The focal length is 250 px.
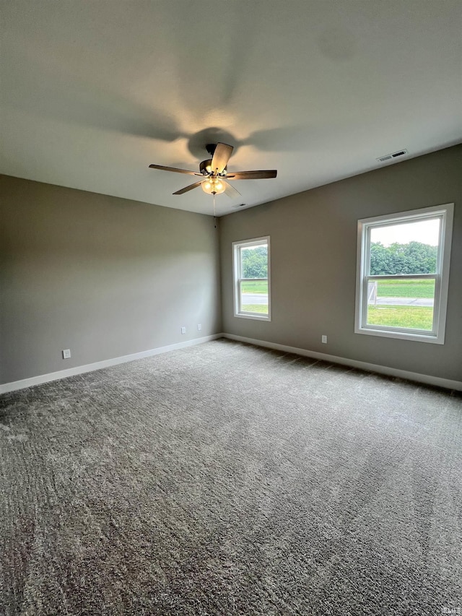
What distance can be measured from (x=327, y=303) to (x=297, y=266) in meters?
0.81

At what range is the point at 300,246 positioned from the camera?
4.16 m

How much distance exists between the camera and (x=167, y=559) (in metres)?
1.21

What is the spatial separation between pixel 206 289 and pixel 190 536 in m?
4.40

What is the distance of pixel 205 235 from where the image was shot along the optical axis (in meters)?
5.29

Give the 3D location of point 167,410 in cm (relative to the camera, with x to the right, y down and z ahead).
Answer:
(-68, 109, 264)

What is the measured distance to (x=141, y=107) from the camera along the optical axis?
1942 millimetres

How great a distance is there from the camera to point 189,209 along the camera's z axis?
487cm

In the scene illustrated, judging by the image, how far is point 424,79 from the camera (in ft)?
5.77

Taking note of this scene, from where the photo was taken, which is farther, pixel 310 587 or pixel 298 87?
pixel 298 87

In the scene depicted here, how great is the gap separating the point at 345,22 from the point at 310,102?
0.60 m

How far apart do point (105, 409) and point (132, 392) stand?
423 millimetres

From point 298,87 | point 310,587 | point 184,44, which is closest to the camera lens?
point 310,587

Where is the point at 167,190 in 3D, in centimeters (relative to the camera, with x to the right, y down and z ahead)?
(-95, -177, 374)

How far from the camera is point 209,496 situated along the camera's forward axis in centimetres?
157

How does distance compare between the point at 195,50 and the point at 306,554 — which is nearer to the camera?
the point at 306,554

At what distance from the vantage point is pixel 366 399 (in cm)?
275

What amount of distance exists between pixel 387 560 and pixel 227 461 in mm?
1030

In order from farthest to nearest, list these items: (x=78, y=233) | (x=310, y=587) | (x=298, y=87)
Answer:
(x=78, y=233)
(x=298, y=87)
(x=310, y=587)

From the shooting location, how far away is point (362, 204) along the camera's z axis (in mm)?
3424

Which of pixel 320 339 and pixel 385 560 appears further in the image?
pixel 320 339

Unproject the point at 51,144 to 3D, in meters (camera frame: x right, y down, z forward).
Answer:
(-1.74, -1.59, 2.41)

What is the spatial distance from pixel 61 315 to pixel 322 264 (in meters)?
3.96
